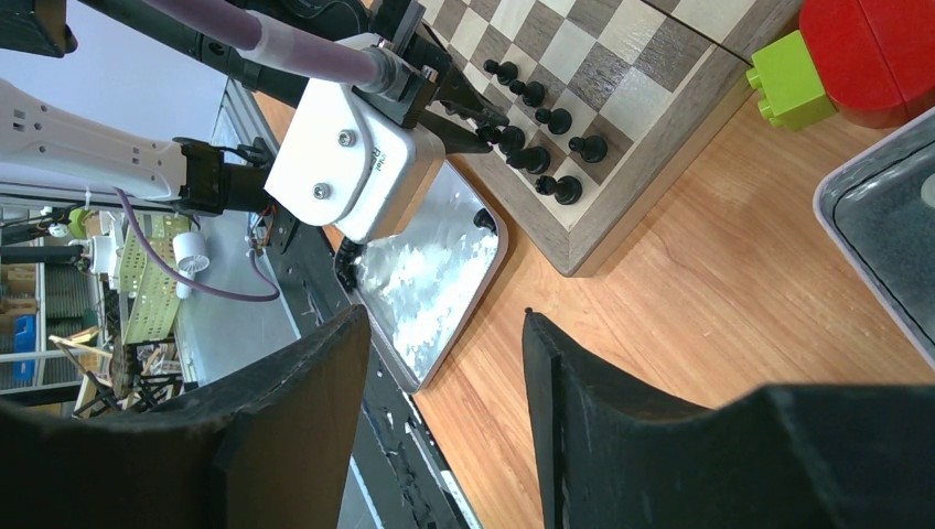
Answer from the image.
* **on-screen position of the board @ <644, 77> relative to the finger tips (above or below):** Above
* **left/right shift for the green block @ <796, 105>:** Right by 5.8in
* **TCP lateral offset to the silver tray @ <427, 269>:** Left by 1.0in
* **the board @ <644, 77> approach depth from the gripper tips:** 6.1in
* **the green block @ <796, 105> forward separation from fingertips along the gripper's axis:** 3.8in
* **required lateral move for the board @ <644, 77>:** Right
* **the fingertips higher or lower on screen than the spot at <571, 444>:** Higher
